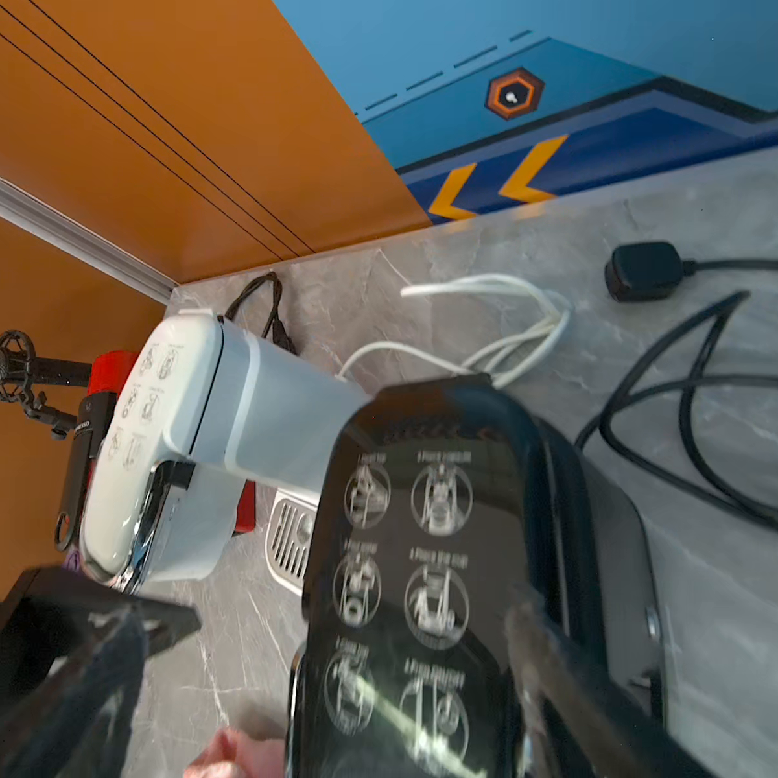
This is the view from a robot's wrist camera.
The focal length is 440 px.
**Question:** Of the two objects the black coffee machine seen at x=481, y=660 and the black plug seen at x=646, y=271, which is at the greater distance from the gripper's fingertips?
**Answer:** black plug

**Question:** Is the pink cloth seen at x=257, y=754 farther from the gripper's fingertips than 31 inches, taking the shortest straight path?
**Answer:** No

